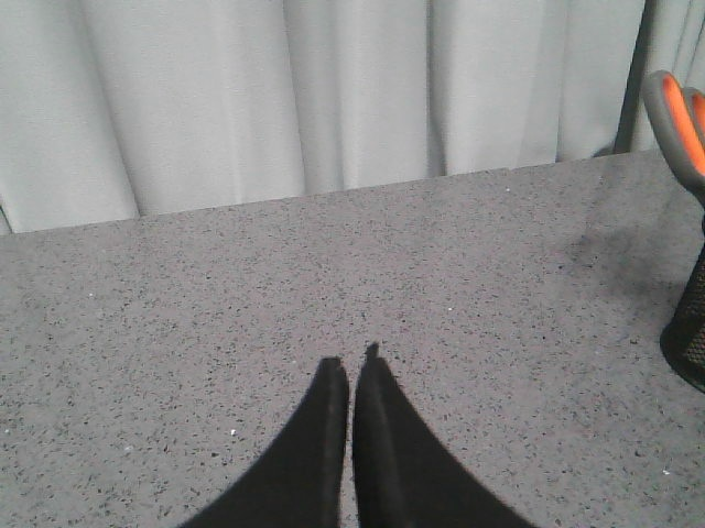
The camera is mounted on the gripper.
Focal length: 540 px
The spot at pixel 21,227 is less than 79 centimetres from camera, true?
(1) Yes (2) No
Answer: (1) Yes
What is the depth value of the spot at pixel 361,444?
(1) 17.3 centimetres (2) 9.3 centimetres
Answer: (2) 9.3 centimetres
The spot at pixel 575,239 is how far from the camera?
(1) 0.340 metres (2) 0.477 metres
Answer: (2) 0.477 metres
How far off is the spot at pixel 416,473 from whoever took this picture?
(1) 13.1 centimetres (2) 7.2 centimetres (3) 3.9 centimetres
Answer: (2) 7.2 centimetres
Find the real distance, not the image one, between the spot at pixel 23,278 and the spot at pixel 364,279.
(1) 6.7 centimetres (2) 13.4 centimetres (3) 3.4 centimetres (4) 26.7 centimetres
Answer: (4) 26.7 centimetres
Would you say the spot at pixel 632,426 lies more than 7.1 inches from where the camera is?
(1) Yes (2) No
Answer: (1) Yes
